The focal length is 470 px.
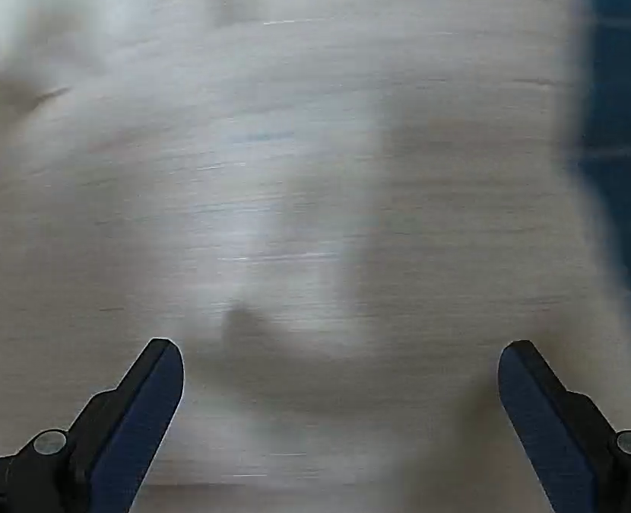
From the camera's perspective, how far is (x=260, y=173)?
0.470 ft

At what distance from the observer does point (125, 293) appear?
0.143 m

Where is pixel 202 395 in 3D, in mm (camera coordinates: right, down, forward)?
(-34, 42, 134)

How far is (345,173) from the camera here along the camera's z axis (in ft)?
0.461

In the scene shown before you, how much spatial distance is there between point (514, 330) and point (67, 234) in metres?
0.150

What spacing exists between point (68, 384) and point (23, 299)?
36 mm

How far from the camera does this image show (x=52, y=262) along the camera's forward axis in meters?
0.147

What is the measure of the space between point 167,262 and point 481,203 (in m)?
0.099

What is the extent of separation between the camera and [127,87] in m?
0.155

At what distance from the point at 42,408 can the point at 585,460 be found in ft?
0.532

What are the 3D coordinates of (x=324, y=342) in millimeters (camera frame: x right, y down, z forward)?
(2, 25, 133)

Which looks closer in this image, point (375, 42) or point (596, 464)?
point (596, 464)

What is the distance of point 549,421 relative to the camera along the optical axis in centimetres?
8.5

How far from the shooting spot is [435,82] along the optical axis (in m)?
0.144

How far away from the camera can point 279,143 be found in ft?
0.474

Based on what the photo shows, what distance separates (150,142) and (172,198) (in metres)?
0.023

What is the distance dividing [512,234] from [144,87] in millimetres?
135

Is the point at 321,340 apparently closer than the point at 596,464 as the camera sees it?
No

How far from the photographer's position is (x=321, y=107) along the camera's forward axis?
145mm

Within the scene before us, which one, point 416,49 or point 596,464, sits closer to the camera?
point 596,464

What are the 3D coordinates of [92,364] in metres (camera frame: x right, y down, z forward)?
(-0.074, 0.037, 0.141)
